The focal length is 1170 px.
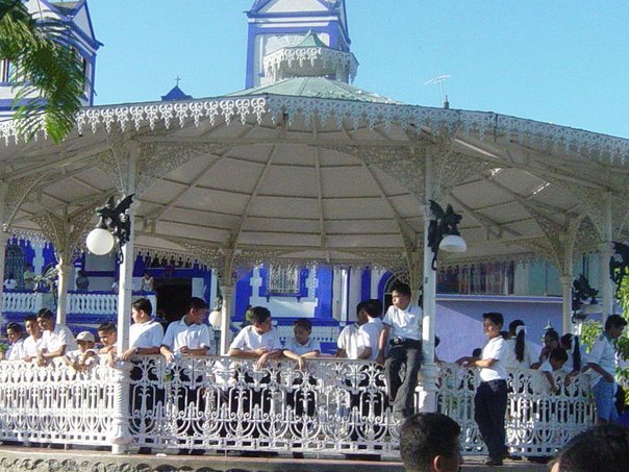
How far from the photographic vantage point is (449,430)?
14.2ft

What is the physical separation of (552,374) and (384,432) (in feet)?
6.34

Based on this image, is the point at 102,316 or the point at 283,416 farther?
the point at 102,316

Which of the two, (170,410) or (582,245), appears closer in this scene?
(170,410)

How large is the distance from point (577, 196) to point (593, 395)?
2.48 m

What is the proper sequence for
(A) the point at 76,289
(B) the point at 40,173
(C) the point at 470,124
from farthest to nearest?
(A) the point at 76,289 → (B) the point at 40,173 → (C) the point at 470,124

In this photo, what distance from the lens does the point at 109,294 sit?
3260cm

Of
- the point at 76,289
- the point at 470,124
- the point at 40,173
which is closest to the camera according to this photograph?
the point at 470,124

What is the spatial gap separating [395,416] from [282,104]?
10.2ft

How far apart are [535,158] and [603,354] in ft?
7.42

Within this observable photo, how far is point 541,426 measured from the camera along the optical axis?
11.7 metres

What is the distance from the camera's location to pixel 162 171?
11.9m

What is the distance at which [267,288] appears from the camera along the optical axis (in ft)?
106

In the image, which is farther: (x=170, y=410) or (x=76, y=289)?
(x=76, y=289)

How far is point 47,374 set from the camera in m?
12.1

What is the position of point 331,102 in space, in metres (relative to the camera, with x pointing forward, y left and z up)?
(10.67, -0.16, 1.21)

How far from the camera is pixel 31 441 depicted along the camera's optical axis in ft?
39.8

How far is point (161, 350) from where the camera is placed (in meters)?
11.2

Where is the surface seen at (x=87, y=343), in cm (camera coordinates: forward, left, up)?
(1275, 248, -117)

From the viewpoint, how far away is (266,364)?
1121cm

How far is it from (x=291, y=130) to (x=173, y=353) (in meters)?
2.55

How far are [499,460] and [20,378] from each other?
203 inches

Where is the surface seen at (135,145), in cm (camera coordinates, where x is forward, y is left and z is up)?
(1178, 180, 91)
